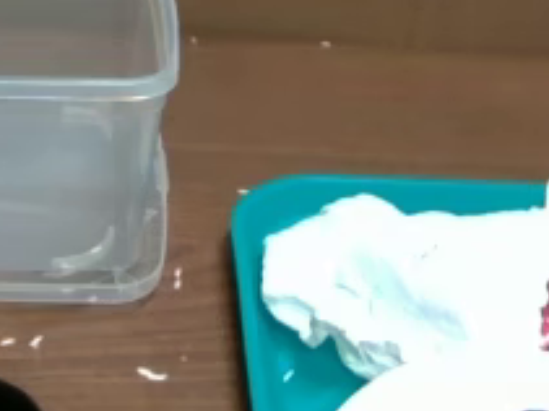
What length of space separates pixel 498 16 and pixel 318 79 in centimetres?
15.1

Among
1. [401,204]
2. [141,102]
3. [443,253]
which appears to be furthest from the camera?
[401,204]

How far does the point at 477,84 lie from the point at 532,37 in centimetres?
8.8

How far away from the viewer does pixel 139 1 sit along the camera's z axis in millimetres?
453

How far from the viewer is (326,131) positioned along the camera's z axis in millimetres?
523

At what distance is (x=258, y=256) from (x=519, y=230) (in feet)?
0.362

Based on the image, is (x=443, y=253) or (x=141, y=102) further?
(x=443, y=253)

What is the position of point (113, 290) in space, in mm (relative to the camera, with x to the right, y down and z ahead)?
(-70, 37, 362)

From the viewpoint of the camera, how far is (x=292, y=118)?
1.741 ft

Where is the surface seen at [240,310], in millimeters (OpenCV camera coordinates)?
(-15, 43, 356)

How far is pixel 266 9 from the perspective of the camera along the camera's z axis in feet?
2.027

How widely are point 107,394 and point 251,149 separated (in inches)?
8.05

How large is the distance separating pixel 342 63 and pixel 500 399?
321mm

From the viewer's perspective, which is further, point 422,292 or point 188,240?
point 188,240

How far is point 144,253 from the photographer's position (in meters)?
0.378

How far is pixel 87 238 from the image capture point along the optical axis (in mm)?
353

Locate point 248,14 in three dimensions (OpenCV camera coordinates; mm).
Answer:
(-20, -139, 619)

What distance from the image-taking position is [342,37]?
63.7 cm

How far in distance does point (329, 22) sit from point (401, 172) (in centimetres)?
18.2

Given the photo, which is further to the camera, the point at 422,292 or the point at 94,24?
the point at 94,24

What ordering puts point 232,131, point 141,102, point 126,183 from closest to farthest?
point 141,102 < point 126,183 < point 232,131

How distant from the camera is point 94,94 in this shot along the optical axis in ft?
1.000

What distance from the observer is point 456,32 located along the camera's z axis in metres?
0.645
